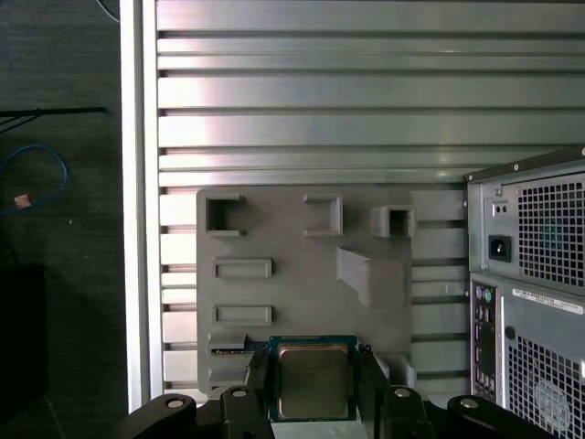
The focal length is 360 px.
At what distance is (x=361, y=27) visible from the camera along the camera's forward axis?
1.225 ft

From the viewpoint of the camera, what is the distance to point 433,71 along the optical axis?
0.377m

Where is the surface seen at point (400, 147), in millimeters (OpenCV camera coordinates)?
(113, -80, 377)

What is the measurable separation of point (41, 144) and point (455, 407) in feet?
4.718

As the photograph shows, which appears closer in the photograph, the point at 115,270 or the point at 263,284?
the point at 263,284

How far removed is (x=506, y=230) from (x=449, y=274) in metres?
0.075

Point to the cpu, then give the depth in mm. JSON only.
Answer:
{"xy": [313, 380], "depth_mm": 150}

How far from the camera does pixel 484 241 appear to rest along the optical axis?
365mm

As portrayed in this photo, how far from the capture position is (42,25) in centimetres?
119.0

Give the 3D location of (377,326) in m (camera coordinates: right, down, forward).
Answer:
(0.087, 0.105, 0.370)

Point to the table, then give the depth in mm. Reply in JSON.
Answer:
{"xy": [366, 91], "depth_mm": 374}

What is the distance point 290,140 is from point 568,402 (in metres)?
0.311

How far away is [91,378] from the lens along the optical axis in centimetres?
118.1

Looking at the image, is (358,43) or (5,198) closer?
(358,43)

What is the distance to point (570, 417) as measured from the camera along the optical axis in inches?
9.83

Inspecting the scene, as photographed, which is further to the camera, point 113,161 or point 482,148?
point 113,161

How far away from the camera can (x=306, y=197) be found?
331mm

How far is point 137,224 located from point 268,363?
0.271 metres

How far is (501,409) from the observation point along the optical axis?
0.102 metres
